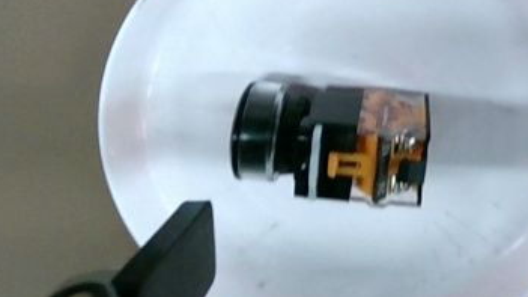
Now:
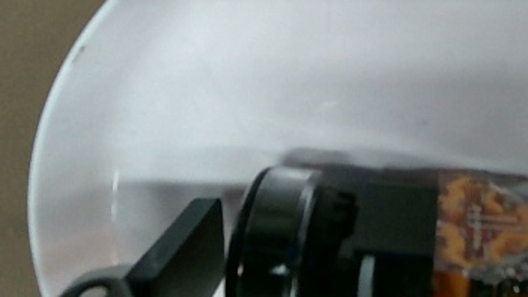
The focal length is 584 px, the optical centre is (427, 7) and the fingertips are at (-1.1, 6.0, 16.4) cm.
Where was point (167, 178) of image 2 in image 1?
[184, 92]
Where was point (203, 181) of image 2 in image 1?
[208, 95]
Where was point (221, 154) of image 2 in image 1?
[222, 76]
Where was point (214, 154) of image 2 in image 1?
[217, 76]
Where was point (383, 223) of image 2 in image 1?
[327, 109]
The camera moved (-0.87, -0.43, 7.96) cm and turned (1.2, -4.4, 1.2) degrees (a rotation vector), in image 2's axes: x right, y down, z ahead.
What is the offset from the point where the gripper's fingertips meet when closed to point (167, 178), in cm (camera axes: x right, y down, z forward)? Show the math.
Match in image 1: (184, 92)
Lens distortion: small
Corrected for the turn = (184, 92) rotated by (-1.2, 4.4, -1.2) degrees = (236, 106)
Parallax in y = 106 − 178 = -72 px
Pixels from centre = 106 − 7 = 99 px
Depth = (focal length × move down − pixels from centre × move ahead) / parallax = (584 × (-0.43) − 99 × 7.96) / (-72) = (-251.12 − 788.04) / (-72) = -1039.16 / (-72) = 14.4 cm
Right of the camera = (x − centre x) × depth / focal length = (167 − 427) × 14.4 / 584 = -6.4 cm
Down from the camera = (y − centre y) × depth / focal length = (178 − 7) × 14.4 / 584 = 4.2 cm
Offset = (right, down, depth) − fingertips = (-6.4, 4.2, 14.4) − (-1.1, 6.0, 16.4) = (-5.3, -1.8, -2.0) cm
Is that point where the fingertips would close? no
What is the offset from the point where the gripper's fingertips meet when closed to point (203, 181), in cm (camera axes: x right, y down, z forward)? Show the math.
Match in image 1: (208, 95)
Lens distortion: small
Corrected for the turn = (208, 95) rotated by (-1.2, 4.4, -1.2) degrees = (259, 109)
Parallax in y = 109 − 181 = -72 px
Pixels from centre = 109 − 7 = 102 px
Depth = (focal length × move down − pixels from centre × move ahead) / parallax = (584 × (-0.43) − 102 × 7.96) / (-72) = (-251.12 − 811.92) / (-72) = -1063.04 / (-72) = 14.8 cm
Right of the camera = (x − centre x) × depth / focal length = (203 − 427) × 14.8 / 584 = -5.7 cm
Down from the camera = (y − centre y) × depth / focal length = (181 − 7) × 14.8 / 584 = 4.4 cm
Offset = (right, down, depth) − fingertips = (-5.7, 4.4, 14.8) − (-1.1, 6.0, 16.4) = (-4.6, -1.6, -1.6) cm
Is that point where the fingertips would close? maybe
